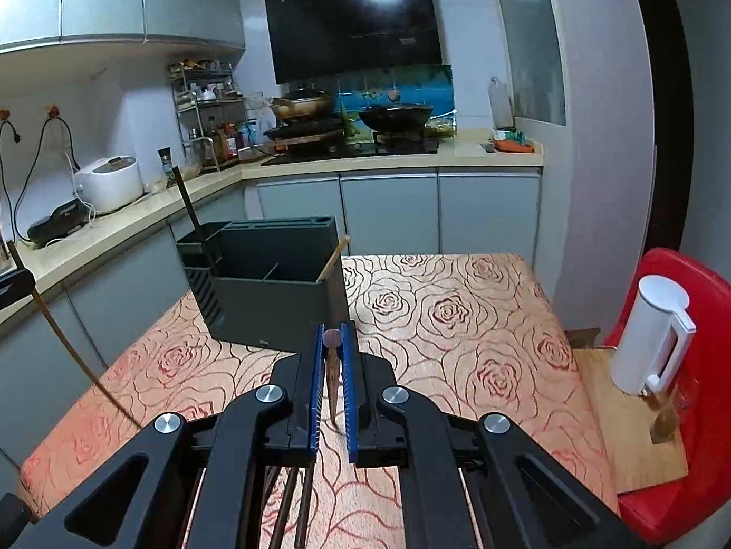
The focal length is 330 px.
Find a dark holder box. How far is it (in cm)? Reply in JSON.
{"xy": [260, 296], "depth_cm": 39.2}
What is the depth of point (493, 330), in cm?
39.5
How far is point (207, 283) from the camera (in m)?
0.415
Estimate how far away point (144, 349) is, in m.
0.459
